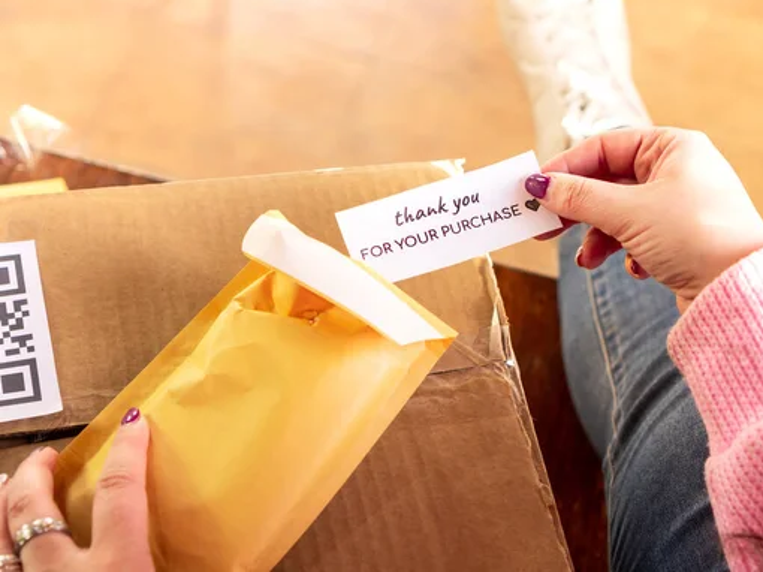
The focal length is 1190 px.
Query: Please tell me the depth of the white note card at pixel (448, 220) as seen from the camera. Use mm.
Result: About 552 millimeters
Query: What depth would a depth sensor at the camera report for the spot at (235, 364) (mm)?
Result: About 493 millimeters
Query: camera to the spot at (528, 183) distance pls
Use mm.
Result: About 550 millimeters
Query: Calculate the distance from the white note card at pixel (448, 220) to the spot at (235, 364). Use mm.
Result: About 123 millimeters
